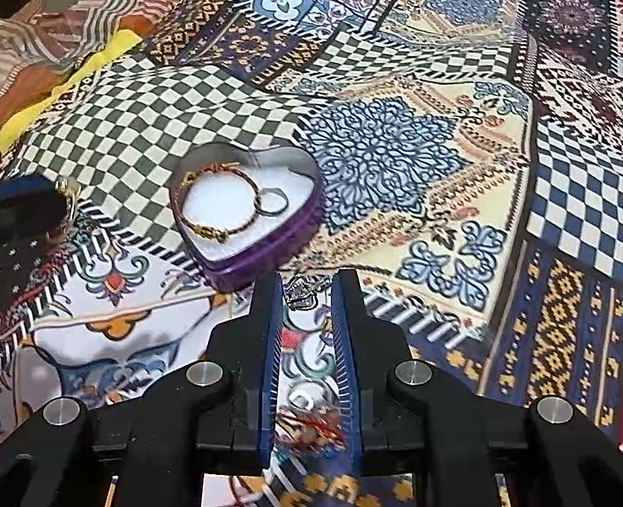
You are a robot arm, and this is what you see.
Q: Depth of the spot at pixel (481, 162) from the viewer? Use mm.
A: 288 mm.
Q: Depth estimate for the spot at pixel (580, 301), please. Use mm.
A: 238 mm.
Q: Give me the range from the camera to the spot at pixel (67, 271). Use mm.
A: 277 mm.
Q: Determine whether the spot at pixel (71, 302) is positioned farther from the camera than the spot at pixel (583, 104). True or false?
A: False.
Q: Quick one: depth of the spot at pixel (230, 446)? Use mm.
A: 70 mm.
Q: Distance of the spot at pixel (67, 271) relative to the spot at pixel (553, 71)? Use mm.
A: 463 mm.
